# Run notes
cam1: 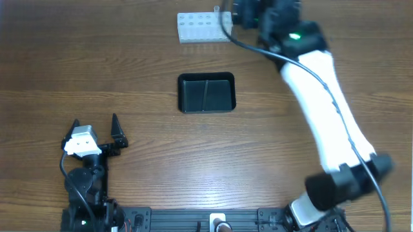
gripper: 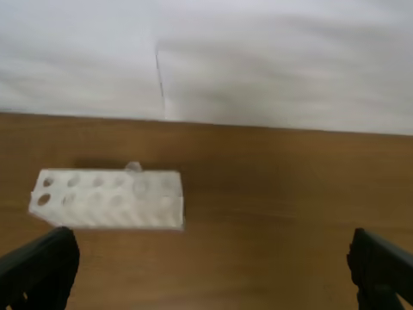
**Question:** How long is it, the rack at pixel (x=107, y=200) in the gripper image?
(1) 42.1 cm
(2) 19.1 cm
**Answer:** 2

